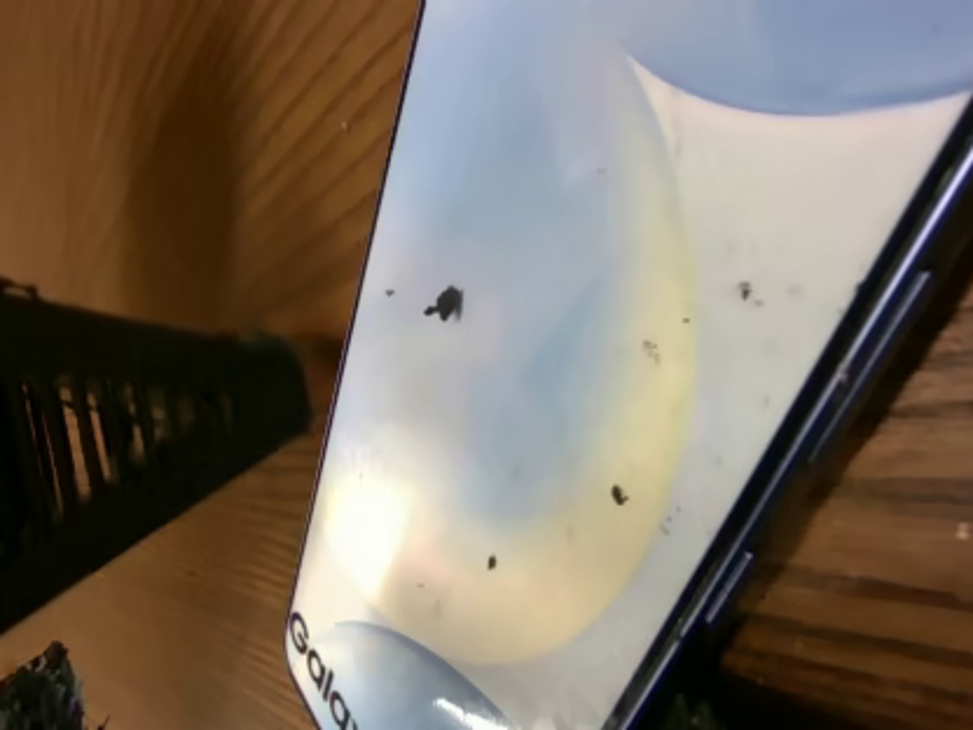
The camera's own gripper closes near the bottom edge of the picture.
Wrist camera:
Prompt: to get to the phone at pixel column 700, row 176, which way does the gripper go and how far on each axis
Response: 3.3 cm to the right, then 6.1 cm up, then 1.1 cm forward

